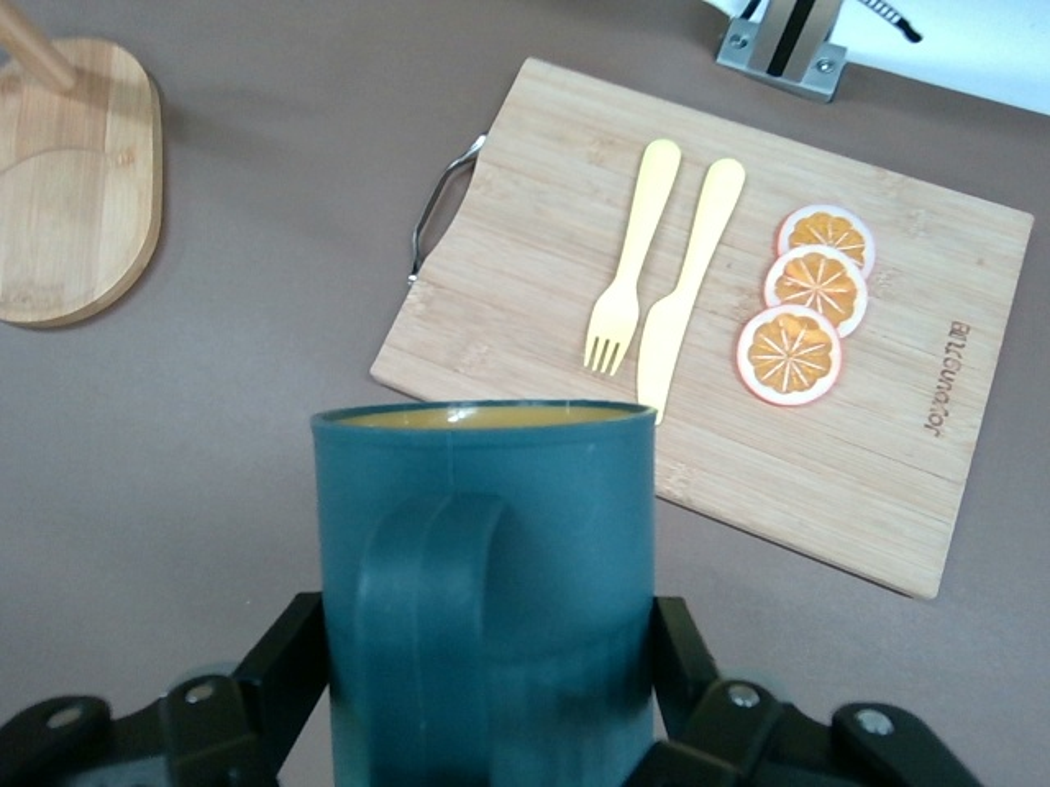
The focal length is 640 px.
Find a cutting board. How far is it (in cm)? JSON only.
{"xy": [850, 479], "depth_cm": 34.1}
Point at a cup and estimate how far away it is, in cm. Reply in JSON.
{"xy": [486, 525], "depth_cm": 10.1}
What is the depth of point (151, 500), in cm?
37.2
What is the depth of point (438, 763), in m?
0.10
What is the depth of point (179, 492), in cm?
37.3
